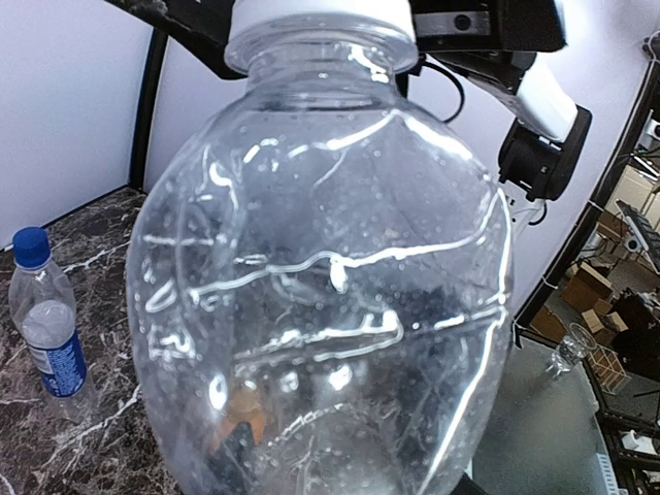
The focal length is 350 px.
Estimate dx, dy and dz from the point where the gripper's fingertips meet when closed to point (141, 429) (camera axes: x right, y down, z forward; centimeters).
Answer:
(-20.6, 15.1, 23.8)

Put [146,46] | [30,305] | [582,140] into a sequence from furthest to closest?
[146,46]
[582,140]
[30,305]

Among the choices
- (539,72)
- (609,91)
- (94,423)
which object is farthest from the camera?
(609,91)

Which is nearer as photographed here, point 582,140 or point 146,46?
point 582,140

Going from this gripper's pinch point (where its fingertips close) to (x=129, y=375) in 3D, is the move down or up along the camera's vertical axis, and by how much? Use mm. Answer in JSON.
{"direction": "down", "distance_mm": 105}

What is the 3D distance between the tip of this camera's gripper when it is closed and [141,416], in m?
0.358

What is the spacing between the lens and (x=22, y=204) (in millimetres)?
491

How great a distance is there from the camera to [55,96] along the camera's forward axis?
0.472 metres

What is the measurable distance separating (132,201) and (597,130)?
100.3cm

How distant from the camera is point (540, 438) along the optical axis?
481 mm

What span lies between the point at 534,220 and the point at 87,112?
80.9 centimetres

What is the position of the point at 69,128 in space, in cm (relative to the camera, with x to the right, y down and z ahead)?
(-49.2, -23.5, 54.3)

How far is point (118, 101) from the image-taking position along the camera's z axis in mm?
645

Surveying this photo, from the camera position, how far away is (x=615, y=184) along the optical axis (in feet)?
1.783

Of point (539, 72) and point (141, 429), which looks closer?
point (539, 72)

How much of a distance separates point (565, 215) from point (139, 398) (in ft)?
2.681

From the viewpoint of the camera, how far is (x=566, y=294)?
299.1 cm

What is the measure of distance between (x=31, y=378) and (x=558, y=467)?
0.800 metres

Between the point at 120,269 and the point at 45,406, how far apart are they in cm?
27.9

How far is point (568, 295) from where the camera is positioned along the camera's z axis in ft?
9.743

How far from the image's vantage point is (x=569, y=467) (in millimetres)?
432

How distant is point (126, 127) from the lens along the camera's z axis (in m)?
0.714

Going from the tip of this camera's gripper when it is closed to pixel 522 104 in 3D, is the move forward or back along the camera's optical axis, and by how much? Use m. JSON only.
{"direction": "forward", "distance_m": 0.172}

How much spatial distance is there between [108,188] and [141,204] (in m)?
0.126

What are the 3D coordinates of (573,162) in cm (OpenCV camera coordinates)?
(30.6, -10.5, 34.5)

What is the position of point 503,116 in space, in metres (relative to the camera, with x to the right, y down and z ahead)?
(0.346, -0.252, 0.579)

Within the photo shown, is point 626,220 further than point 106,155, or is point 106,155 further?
point 106,155
